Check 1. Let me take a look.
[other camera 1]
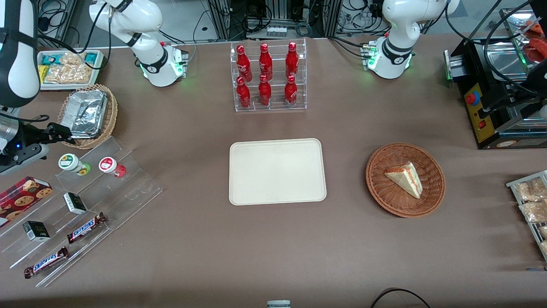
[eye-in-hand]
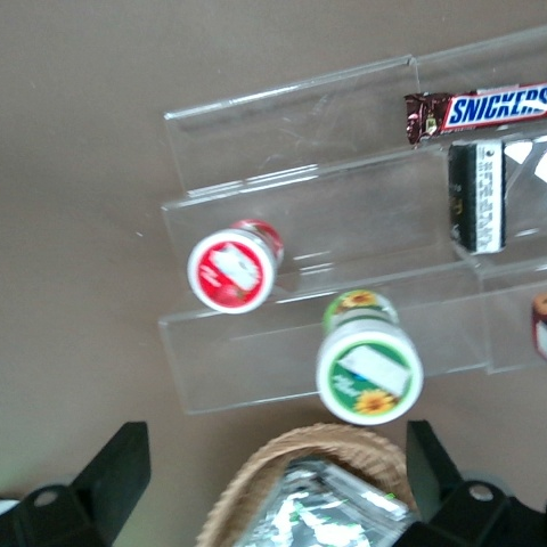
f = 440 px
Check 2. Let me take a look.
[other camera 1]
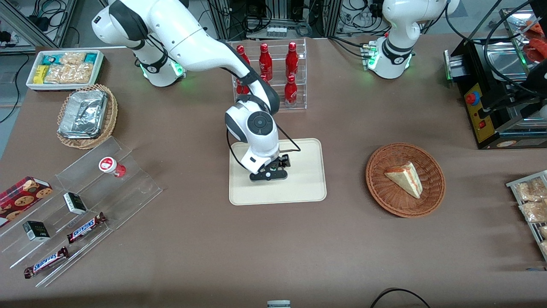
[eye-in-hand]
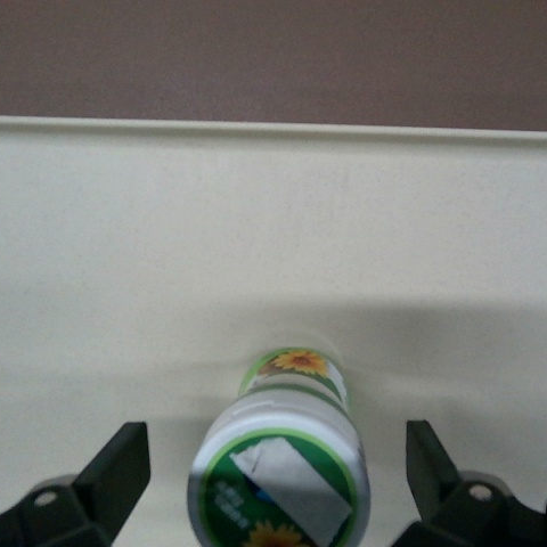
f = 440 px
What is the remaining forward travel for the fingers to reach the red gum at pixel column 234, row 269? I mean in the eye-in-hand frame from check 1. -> Approximately 13.7 cm.
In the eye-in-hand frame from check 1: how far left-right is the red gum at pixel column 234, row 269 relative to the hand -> 3.8 cm left.
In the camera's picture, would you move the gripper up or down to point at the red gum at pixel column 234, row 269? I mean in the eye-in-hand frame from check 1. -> Up.
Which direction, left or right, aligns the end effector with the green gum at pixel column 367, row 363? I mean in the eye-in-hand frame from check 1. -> Right.
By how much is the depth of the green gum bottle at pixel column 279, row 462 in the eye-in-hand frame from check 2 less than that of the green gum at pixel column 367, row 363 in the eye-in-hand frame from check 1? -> 10.6 cm.
